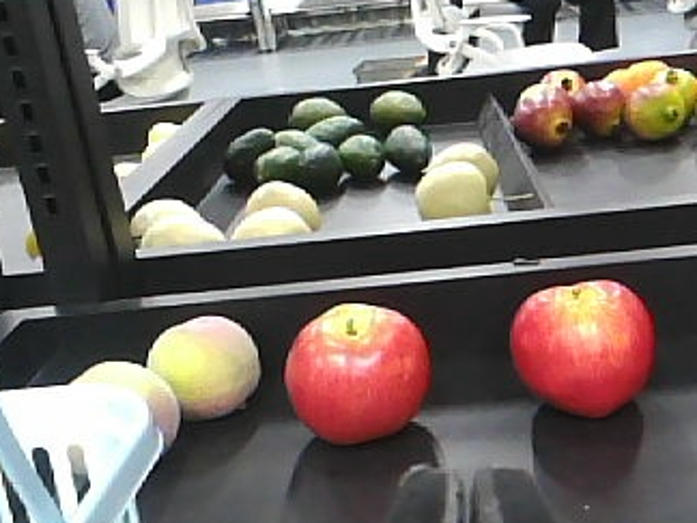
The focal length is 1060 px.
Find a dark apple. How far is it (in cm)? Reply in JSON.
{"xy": [586, 334], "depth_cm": 68.8}
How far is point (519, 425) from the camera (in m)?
0.73
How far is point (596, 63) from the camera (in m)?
1.53
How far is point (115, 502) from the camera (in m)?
0.41
